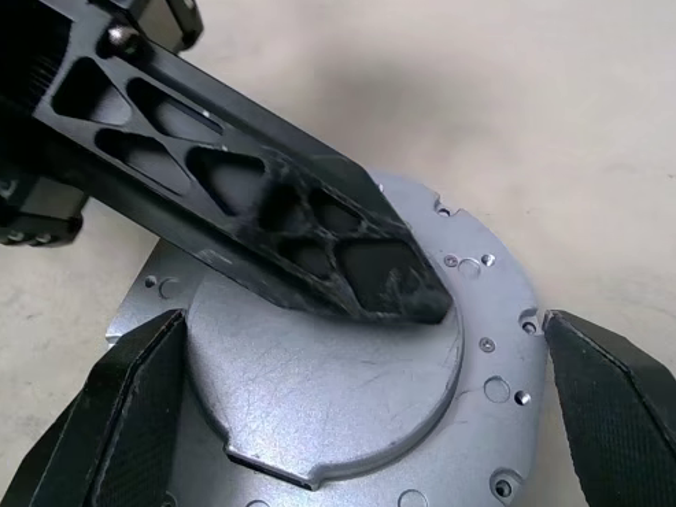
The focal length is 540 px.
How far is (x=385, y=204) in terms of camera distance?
0.325 feet

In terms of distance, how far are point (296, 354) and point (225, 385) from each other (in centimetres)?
1.4

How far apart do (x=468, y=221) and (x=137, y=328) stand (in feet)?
0.234

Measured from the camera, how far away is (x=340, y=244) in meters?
0.099

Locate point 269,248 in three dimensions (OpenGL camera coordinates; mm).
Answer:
(-12, 1, -96)

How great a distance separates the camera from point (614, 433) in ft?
0.262

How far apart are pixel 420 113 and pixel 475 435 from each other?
4.83 inches

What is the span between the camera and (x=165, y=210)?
93 millimetres

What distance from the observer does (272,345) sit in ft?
0.319

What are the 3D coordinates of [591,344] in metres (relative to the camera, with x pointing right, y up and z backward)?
(0.041, -0.015, -0.089)

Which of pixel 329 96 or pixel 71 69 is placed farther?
pixel 329 96

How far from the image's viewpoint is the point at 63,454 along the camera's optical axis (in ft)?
0.210

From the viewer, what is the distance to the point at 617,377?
0.081 metres

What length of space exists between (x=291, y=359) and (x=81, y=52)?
62 mm

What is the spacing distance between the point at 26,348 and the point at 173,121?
93 millimetres

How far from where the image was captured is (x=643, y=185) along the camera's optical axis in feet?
0.536

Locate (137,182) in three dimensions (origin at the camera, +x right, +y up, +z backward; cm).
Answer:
(-3.4, 1.2, -8.9)

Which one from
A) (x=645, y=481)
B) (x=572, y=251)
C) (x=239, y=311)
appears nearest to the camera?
(x=645, y=481)

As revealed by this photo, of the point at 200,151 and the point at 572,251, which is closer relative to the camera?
the point at 200,151

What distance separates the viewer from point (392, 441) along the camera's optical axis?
9.0 centimetres

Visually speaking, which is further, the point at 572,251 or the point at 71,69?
the point at 572,251

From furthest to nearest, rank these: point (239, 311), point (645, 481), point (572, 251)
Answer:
1. point (572, 251)
2. point (239, 311)
3. point (645, 481)

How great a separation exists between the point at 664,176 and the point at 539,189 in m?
0.037
